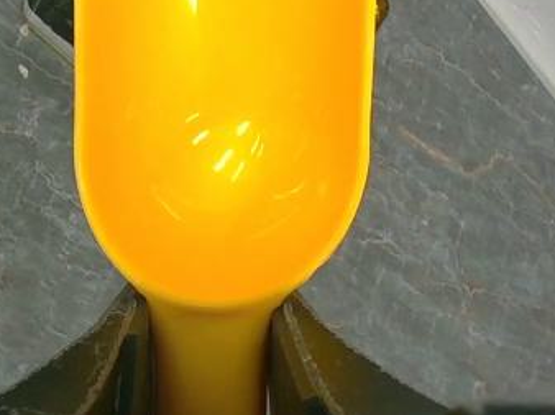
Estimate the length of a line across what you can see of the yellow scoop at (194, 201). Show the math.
Real size ≈ 5.4 cm
Opposite edges: (82, 201), (357, 201)
Size in the image = 357 - 82 = 275 px
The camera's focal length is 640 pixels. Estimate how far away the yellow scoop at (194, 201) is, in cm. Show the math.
Depth = focal length × real size / size in the image = 640 × 5.4 / 275 = 12.6 cm
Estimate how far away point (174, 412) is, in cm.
12.6
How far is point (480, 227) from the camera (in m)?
0.503
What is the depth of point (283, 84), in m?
0.125
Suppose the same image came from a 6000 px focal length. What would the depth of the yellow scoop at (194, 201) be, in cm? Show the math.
Depth = focal length × real size / size in the image = 6000 × 5.4 / 275 = 117.8 cm
